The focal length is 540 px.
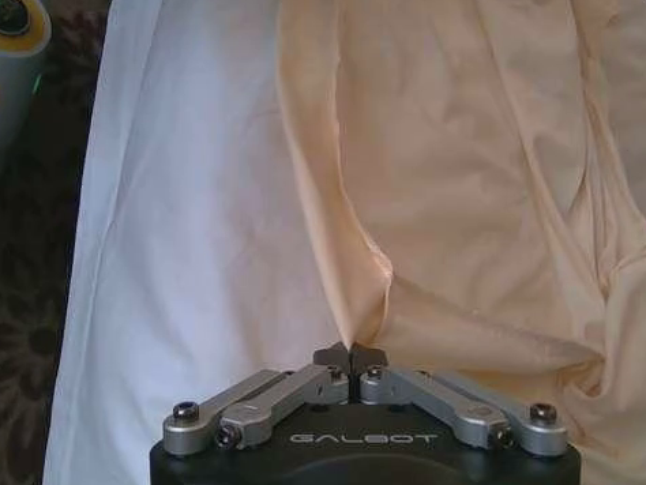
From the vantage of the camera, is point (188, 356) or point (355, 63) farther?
point (355, 63)

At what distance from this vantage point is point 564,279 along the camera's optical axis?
21.61 inches

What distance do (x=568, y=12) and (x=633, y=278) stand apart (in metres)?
0.30

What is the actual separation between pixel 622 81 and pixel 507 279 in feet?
1.66

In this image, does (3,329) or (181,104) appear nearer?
(181,104)

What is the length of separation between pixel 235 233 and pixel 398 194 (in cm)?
13.9

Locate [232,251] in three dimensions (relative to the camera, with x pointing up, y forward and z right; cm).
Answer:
(-0.5, 32.8, -5.6)

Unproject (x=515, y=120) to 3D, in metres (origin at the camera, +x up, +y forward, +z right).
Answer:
(0.120, 0.524, 0.189)

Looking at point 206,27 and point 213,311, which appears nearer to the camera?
point 213,311

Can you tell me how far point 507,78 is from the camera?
52.5cm

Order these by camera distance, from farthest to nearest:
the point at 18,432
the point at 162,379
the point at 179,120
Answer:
the point at 18,432
the point at 179,120
the point at 162,379

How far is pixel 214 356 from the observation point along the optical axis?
307 mm

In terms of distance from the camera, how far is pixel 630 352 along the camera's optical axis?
1.666 ft

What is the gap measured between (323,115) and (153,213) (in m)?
0.14

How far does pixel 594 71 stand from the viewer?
639mm

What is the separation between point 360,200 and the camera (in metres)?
0.38

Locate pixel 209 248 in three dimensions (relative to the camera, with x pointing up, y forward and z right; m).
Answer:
(-0.004, 0.327, -0.070)

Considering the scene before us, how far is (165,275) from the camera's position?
0.33 meters

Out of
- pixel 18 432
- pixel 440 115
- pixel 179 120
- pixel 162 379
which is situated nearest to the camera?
pixel 162 379

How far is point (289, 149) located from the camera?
0.36 metres

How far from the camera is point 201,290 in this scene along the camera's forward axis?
12.59 inches

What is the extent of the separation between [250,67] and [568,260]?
385mm

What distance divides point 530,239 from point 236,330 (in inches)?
12.79
